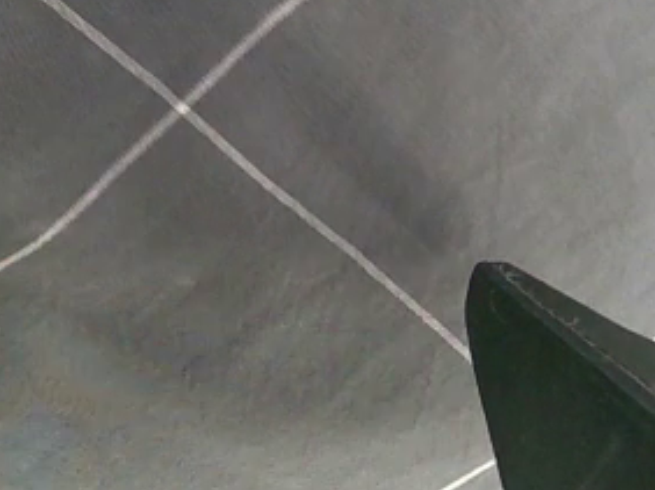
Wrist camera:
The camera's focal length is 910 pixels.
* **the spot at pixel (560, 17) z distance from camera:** 13.9 centimeters
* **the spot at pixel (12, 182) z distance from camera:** 13.3 centimeters
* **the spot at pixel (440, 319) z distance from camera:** 16.3 centimeters
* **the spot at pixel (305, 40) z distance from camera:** 13.2 centimeters
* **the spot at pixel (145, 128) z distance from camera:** 13.3 centimeters
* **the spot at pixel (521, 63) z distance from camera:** 14.2 centimeters
